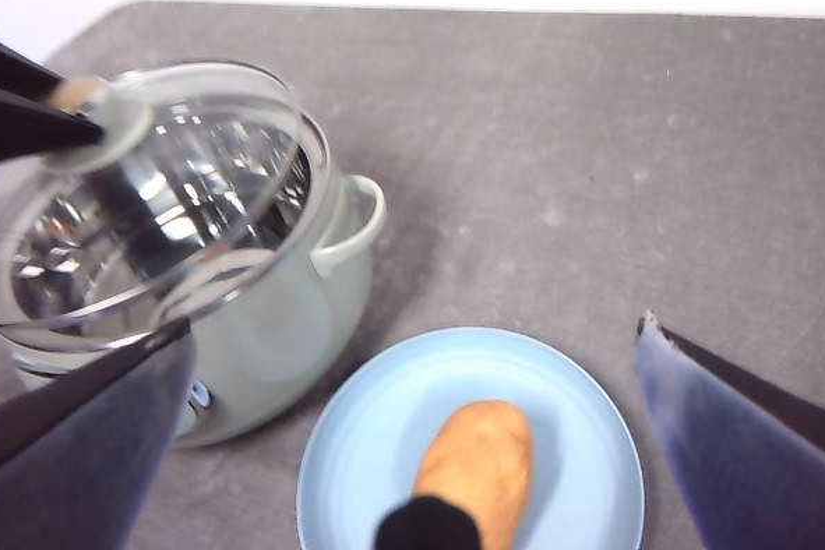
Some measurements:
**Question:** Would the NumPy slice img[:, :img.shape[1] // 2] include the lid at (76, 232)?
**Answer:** yes

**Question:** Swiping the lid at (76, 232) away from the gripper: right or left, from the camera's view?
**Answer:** left

